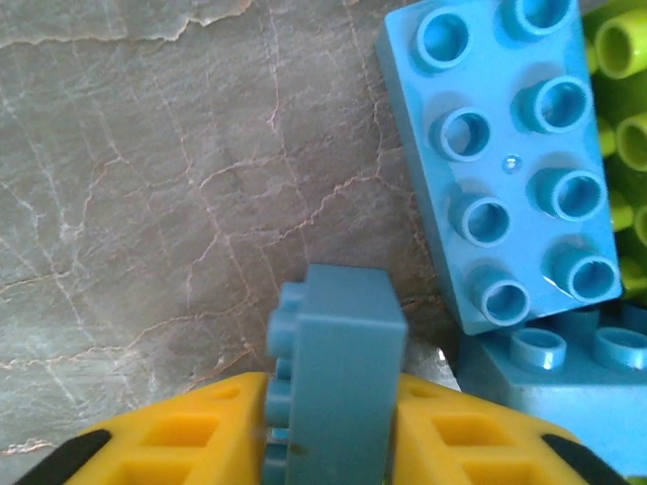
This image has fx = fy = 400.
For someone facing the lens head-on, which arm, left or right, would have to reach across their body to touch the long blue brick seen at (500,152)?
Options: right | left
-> right
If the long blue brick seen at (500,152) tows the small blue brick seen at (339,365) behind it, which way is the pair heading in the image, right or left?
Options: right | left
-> right
